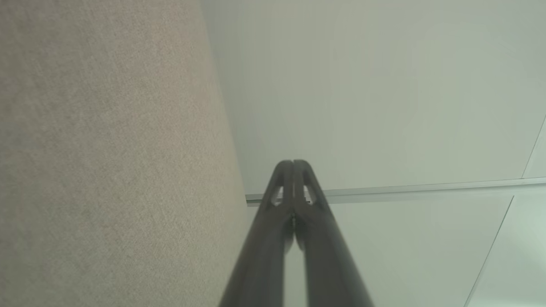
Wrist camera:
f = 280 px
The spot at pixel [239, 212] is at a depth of 54.5 centimetres.
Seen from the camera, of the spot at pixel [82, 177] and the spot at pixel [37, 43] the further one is the spot at pixel [82, 177].
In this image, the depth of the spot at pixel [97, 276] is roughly 19.7 centimetres.
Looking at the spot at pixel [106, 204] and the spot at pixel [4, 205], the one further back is the spot at pixel [106, 204].
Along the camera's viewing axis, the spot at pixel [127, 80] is 21.9 centimetres out.
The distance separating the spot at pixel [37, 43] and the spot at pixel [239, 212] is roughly 43.4 centimetres.
